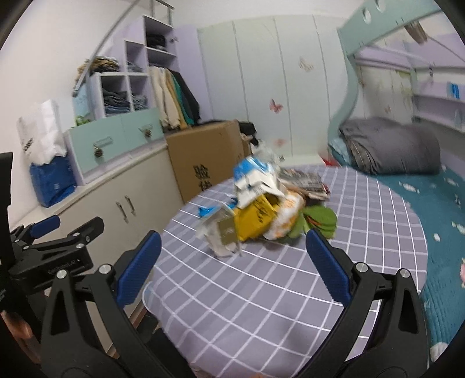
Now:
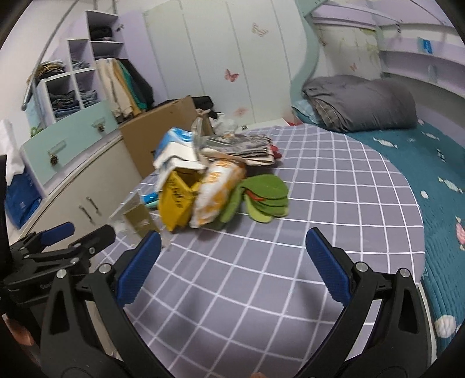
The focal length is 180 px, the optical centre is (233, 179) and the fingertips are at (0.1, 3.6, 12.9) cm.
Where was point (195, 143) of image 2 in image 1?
[275, 174]
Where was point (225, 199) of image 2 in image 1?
[295, 221]
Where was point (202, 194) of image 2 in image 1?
[281, 214]
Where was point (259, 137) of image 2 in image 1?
[315, 175]
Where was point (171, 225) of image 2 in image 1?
[244, 236]
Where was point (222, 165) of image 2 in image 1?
[293, 195]
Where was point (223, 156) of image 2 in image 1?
[294, 188]
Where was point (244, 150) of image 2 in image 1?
[306, 185]
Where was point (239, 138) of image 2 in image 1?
[299, 174]
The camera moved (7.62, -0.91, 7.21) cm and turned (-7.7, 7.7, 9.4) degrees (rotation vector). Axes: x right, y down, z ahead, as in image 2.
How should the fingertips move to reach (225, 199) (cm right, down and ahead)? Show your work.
Match in image 1: (295, 221)
Lens distortion: too large to triangulate
Depth ≈ 21.0 cm
Right of the camera = (x - centre x) · depth / focal length = (225 - 233) · 21.0 / 180 = -0.9 cm
Down from the camera = (y - centre y) · depth / focal length = (199 - 179) · 21.0 / 180 = 2.3 cm
From the fingertips = (right, down, depth) - fingertips = (-0.9, 2.3, 21.0) - (0.1, 3.6, 12.9) = (-1.0, -1.3, 8.1) cm
Between the fingers? no
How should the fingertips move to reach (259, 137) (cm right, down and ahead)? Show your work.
Match in image 1: (315, 175)
Lens distortion: too large to triangulate
Depth ≈ 31.4 cm
Right of the camera ≈ 4.7 cm
Down from the camera ≈ -7.5 cm
From the fingertips = (right, down, depth) - fingertips = (4.7, -7.5, 31.4) - (0.1, 3.6, 12.9) = (4.6, -11.1, 18.5) cm
Between the fingers? no
